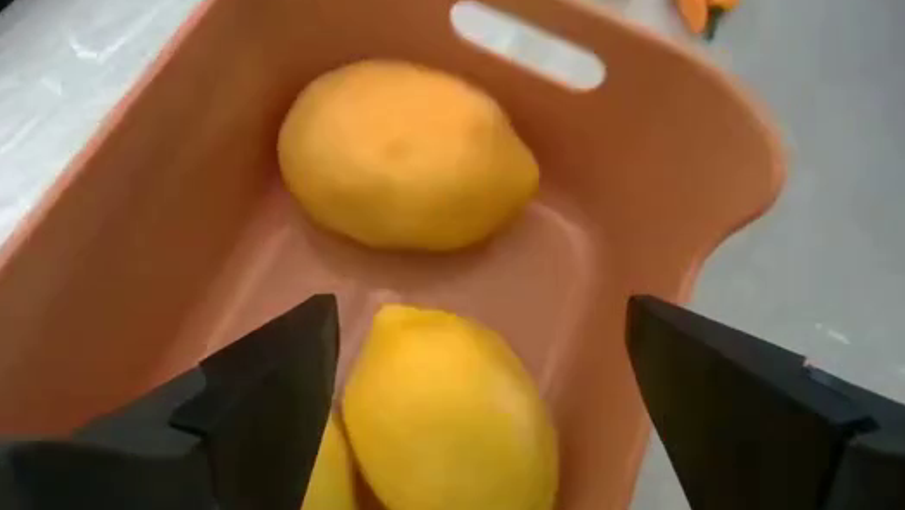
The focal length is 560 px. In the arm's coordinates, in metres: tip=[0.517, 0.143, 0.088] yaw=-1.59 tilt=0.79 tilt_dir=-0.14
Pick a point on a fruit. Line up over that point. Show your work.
Fruit: pixel (446, 410)
Where the gripper would land: (460, 361)
Gap right in the picture ≈ -0.003 m
Gap up in the picture ≈ -0.011 m
Picture right, in the arm's axes = (cos(yaw), sin(yaw)) = (cos(-1.59), sin(-1.59)) = (-0.019, -1.000)
Picture up, in the arm's axes = (-sin(yaw), cos(yaw)) = (1.000, -0.019)
Move = gap right * picture right + gap up * picture up = -0.003 * (-0.019, -1.000) + (-0.011) * (1.000, -0.019) = (-0.011, 0.003) m
Target = tip + move = (0.517, 0.143) + (-0.011, 0.003) = (0.506, 0.146) m
Length of the move = sqrt((-0.011)^2 + 0.003^2) = 0.011 m
Lined up to begin with (within 0.02 m)? 0.011 < 0.02, so yes
